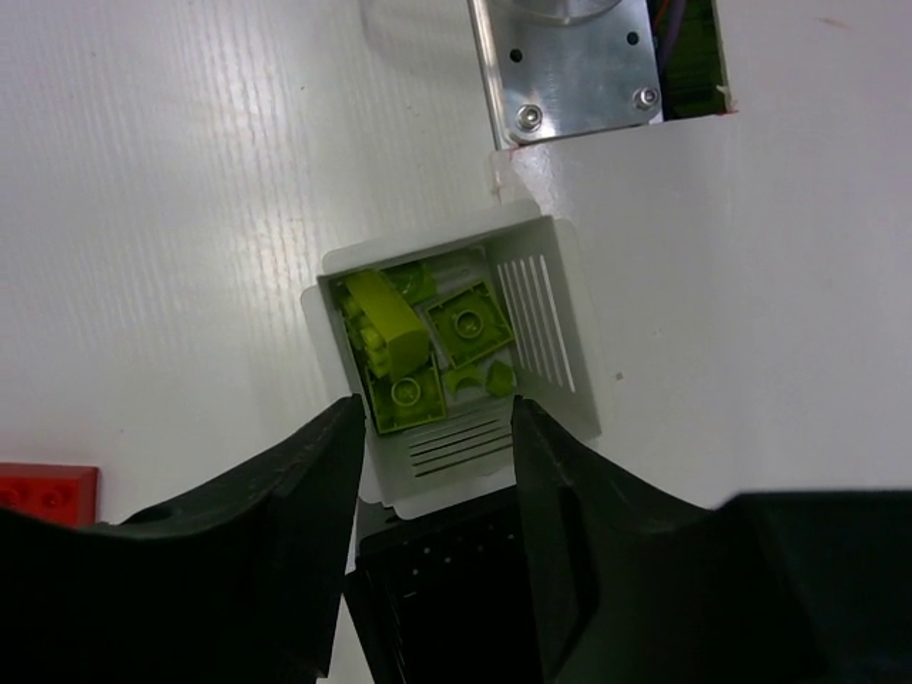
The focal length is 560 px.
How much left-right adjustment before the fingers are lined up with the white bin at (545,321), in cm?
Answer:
Just about 3.8 cm to the right.
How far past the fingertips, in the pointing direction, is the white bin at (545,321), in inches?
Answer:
Approximately 2.3 in.
